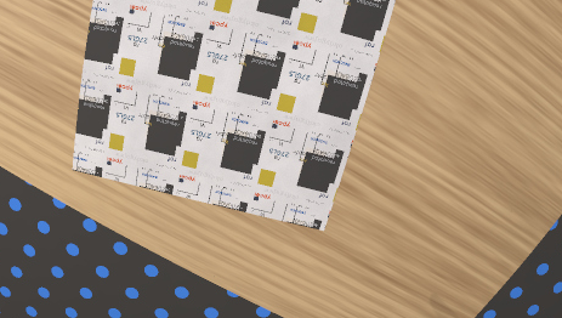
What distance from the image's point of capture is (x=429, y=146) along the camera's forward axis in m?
0.362

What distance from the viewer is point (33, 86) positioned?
35.2cm

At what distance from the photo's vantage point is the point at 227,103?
35.5cm

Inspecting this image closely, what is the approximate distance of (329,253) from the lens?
39.5cm

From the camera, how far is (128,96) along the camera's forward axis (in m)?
0.354
